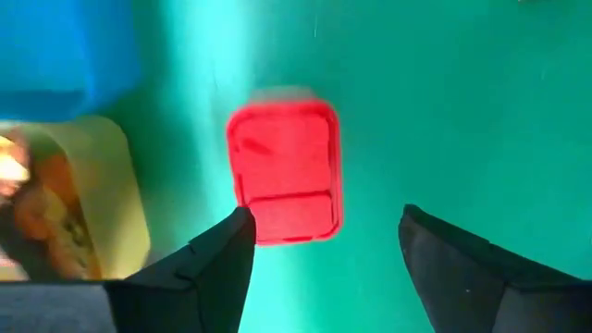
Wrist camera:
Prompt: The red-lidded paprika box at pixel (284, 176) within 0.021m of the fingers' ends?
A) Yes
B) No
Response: B) No

